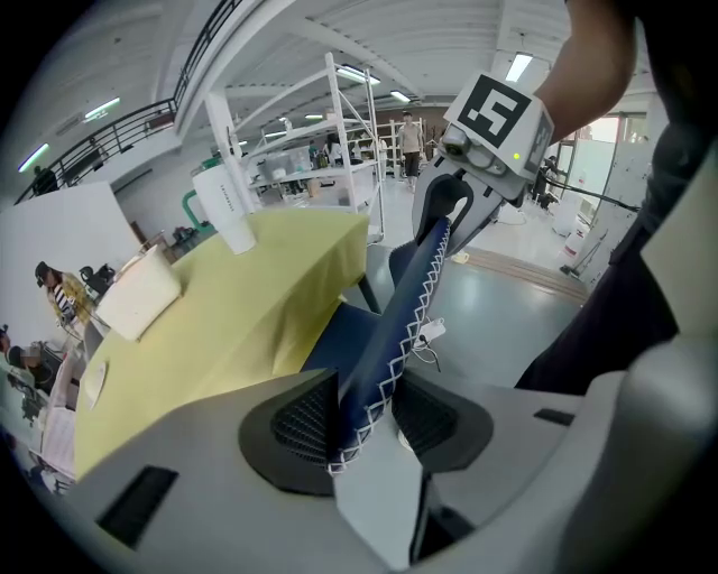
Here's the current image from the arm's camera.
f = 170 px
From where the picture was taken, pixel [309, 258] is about 0.3 metres away.
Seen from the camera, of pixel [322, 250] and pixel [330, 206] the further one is pixel [330, 206].
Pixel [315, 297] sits 0.3 metres from the camera.
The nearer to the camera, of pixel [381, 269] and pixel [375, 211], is pixel [381, 269].
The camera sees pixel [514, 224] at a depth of 2.3 metres.
